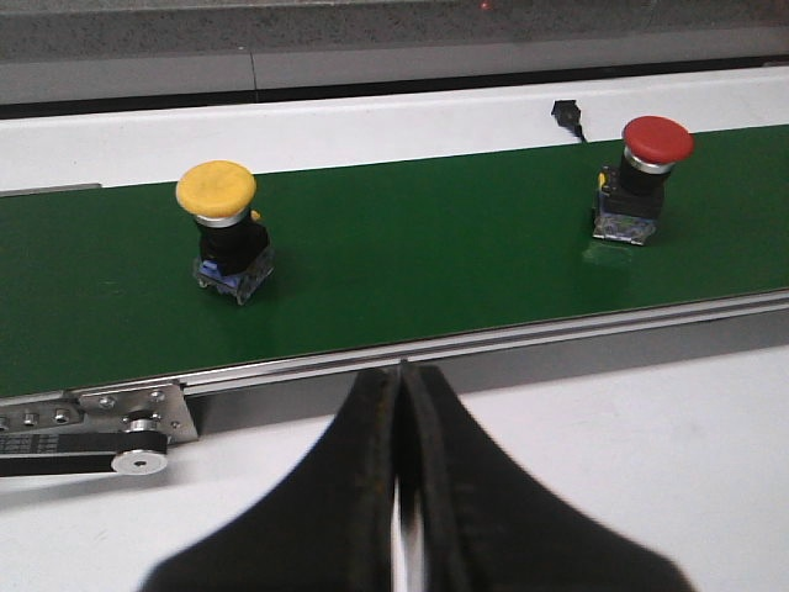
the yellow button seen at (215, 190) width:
4 centimeters
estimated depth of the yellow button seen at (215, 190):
29 centimeters
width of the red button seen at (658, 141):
4 centimeters
